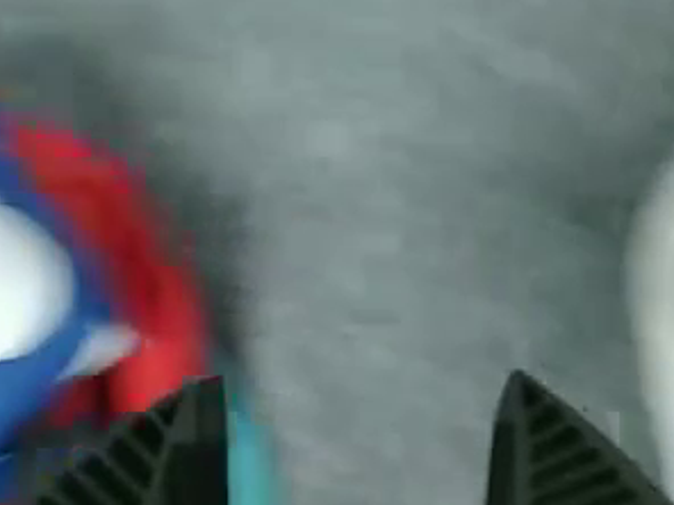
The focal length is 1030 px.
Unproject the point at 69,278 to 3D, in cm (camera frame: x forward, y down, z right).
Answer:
(20.6, 0.5, -5.4)

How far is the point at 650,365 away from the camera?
265 millimetres

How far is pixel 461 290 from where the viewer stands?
27.5cm

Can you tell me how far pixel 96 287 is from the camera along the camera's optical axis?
0.690 feet

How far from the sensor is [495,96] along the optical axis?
11.15 inches

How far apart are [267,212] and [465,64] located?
6.9 cm

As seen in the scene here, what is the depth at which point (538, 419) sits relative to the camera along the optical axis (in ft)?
0.395

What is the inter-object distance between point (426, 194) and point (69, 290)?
112mm

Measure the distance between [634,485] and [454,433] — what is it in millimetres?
165

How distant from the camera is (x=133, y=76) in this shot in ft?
0.990

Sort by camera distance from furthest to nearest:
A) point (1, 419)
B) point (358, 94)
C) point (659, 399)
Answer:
1. point (358, 94)
2. point (659, 399)
3. point (1, 419)

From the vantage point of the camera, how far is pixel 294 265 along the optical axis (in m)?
0.284

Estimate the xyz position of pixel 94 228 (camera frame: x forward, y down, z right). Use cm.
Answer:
(25.9, -0.6, -6.2)

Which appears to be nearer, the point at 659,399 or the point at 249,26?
the point at 659,399

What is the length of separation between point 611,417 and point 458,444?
0.127 feet

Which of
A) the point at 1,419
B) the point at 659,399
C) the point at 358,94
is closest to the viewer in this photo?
the point at 1,419

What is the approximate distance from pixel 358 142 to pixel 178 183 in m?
0.053

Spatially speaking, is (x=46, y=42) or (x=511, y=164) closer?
(x=511, y=164)

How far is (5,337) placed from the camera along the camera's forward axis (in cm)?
19.7

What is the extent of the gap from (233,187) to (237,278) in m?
0.026

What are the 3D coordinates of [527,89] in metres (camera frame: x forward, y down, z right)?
(0.282, -0.044, 0.052)

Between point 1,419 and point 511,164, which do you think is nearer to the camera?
point 1,419

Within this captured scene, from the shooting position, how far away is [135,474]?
0.373 ft
